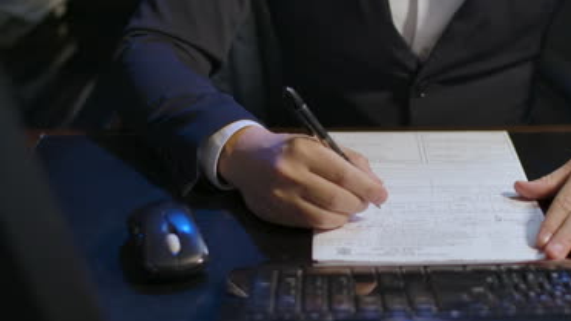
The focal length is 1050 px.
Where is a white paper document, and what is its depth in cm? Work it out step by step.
Location: (438, 203)
Edge pixels: (315, 234), (536, 203)
Apparent size = sqrt((536 - 315)^2 + (234 - 203)^2) = 223 px
Actual size: about 20.8 cm
Distance = focal length * actual size / apparent size = 1050 * 20.8 / 223 = 97.9 cm
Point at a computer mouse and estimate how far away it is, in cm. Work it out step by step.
Location: (168, 241)
Edge pixels: (141, 208), (195, 274)
Apparent size = sqrt((195 - 141)^2 + (274 - 208)^2) = 85 px
Actual size: about 7.2 cm
Distance = focal length * actual size / apparent size = 1050 * 7.2 / 85 = 88.9 cm
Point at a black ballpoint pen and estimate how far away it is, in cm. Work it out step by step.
Location: (313, 123)
Edge pixels: (284, 88), (379, 206)
Apparent size = sqrt((379 - 284)^2 + (206 - 88)^2) = 151 px
Actual size: about 13.9 cm
Distance = focal length * actual size / apparent size = 1050 * 13.9 / 151 = 96.7 cm
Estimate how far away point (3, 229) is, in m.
0.552
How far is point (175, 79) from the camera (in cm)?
107.1
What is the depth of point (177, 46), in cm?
114.3
